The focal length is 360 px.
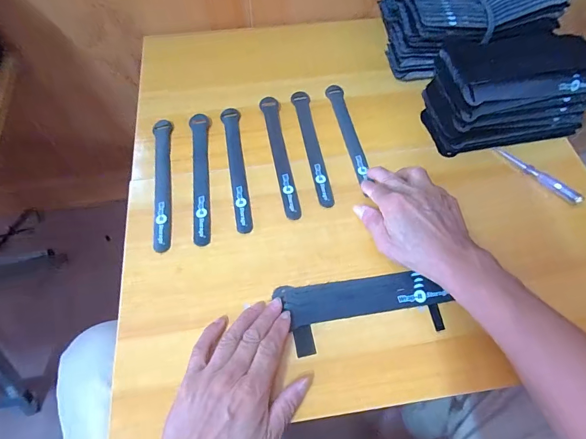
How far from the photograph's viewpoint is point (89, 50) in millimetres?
630

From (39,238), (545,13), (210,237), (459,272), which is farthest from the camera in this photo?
(39,238)

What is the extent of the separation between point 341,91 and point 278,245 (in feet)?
0.879

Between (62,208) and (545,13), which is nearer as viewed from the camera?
(545,13)

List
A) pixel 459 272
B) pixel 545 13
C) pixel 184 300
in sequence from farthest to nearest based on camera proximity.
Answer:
pixel 545 13 → pixel 184 300 → pixel 459 272

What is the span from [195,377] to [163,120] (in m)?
0.350

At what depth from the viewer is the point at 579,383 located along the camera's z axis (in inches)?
11.06

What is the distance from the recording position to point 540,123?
0.478 m

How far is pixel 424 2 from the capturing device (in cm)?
47.7

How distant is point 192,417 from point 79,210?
1002mm

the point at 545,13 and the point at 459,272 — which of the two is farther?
the point at 545,13

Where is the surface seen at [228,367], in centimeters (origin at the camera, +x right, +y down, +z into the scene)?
(-5.9, 13.4, 32.7)

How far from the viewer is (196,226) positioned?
431 mm

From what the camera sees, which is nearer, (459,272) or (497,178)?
(459,272)

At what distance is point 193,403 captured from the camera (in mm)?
314

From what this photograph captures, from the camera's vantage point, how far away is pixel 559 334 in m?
0.298

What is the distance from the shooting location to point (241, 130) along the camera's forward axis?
1.658 ft

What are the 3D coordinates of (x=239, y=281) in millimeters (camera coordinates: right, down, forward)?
(-60, 69, 402)

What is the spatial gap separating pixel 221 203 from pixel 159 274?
0.362 feet

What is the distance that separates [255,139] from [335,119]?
0.117 meters

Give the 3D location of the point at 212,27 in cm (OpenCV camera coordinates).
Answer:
(-13.7, -32.6, 61.4)

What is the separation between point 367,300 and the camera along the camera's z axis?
39.6 centimetres

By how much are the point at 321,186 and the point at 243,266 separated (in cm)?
14.3
